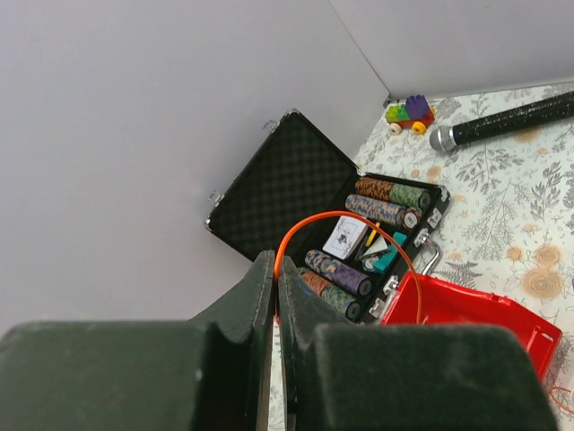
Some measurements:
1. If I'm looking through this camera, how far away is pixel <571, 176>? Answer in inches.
20.0 in
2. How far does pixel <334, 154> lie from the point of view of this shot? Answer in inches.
29.8 in
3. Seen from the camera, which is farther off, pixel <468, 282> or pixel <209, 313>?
pixel <468, 282>
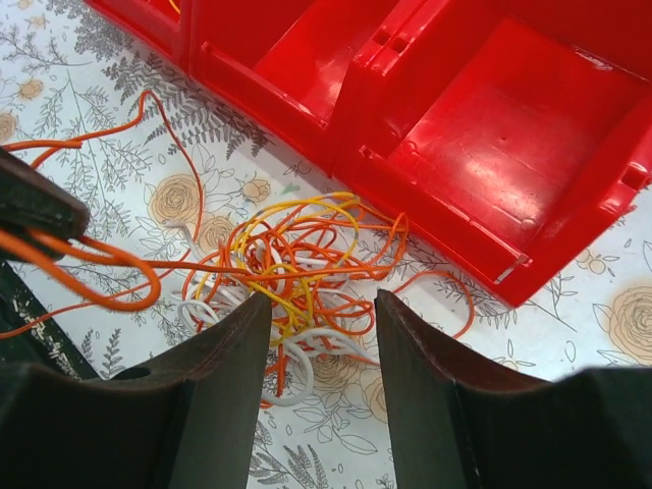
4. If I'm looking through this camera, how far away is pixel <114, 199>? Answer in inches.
11.1 in
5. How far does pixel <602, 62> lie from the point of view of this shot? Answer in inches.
9.6 in
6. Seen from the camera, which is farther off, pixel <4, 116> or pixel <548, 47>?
pixel <4, 116>
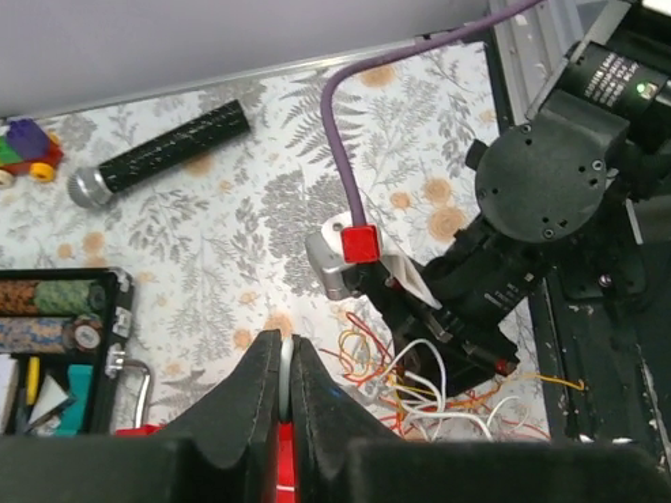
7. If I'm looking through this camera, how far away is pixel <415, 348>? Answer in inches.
13.3 in
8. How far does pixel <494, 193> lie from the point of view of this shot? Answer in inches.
10.4 in
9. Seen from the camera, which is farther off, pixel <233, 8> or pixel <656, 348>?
pixel <233, 8>
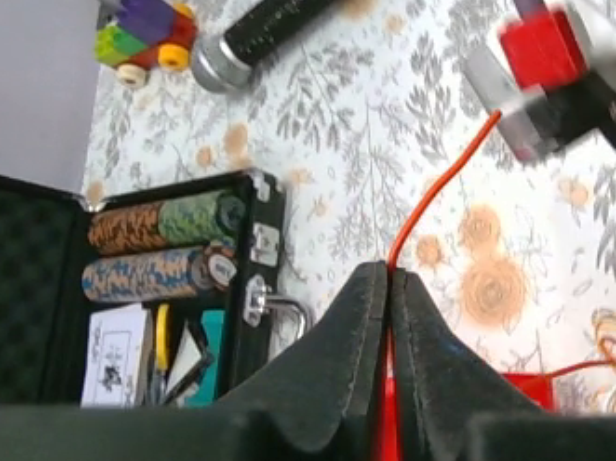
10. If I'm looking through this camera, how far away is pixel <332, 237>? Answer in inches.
21.2 in
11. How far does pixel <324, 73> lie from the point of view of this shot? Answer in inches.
23.1 in
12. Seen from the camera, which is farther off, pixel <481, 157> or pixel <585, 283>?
pixel <481, 157>
